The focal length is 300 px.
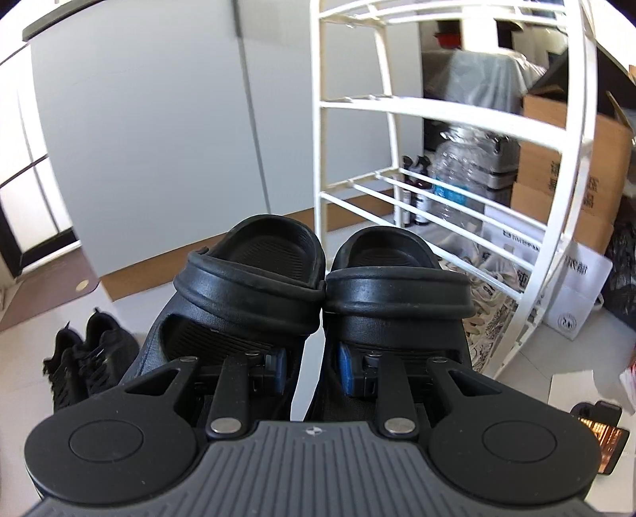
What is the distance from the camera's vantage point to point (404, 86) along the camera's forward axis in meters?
0.668

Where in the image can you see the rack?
(437, 107)

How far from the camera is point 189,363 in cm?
8.1

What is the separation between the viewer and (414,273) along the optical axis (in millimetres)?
106

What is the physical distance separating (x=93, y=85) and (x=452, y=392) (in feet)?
2.377

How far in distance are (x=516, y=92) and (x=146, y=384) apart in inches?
37.70

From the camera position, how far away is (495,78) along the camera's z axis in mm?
576

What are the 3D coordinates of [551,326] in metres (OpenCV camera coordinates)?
(0.490, 0.118, 0.457)

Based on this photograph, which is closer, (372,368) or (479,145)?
(372,368)

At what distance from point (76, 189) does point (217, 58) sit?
42.6cm

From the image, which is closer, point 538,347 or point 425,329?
point 425,329

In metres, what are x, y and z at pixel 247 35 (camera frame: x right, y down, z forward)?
(-0.145, -0.499, 0.472)

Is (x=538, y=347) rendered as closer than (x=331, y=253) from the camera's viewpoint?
Yes

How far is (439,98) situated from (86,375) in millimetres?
1136

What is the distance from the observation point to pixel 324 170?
1.739ft

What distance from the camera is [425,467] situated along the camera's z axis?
43mm

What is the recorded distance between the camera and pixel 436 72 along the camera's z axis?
739mm

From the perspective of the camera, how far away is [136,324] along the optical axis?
1.970ft
